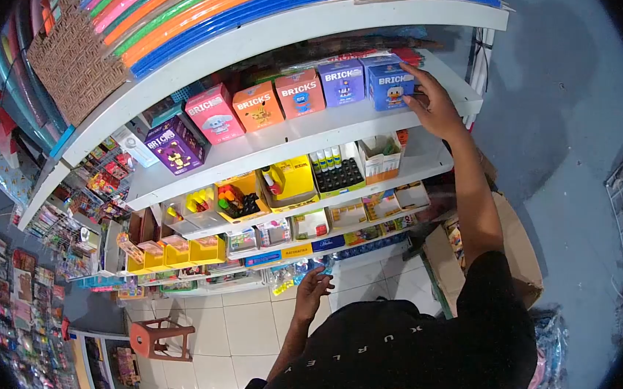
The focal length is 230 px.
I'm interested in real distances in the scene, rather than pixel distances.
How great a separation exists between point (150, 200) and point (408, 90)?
0.606 meters

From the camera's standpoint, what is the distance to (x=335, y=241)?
1.054 m

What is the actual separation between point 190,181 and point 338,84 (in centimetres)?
36.2

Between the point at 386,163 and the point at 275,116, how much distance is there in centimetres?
29.2

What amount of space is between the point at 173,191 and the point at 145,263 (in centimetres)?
80.4

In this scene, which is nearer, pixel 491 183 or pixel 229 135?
pixel 229 135

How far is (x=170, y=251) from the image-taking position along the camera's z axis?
94.6 cm

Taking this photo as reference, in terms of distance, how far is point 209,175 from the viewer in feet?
1.430

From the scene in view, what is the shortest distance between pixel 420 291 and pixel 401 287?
0.132 metres

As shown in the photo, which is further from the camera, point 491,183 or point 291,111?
point 491,183

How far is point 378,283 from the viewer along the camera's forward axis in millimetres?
1357

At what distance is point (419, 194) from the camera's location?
2.814 feet

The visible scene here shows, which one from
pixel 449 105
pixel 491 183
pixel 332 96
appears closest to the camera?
pixel 449 105

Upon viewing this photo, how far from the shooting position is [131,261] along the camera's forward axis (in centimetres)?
92.8

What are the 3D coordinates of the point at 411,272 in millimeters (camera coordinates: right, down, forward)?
(644, 508, 1303)

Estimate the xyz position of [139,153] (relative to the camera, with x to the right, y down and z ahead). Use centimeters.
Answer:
(-42.1, -10.1, 43.1)

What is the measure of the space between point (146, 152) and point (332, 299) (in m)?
1.332

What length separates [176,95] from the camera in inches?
16.80

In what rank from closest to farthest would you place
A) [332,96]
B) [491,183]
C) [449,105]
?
1. [449,105]
2. [332,96]
3. [491,183]

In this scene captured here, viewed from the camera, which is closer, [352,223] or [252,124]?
[252,124]

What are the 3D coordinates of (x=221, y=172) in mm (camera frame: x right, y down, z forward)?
(-182, -45, 430)

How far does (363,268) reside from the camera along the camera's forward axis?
1437 mm

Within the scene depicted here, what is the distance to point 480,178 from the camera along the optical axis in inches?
12.21
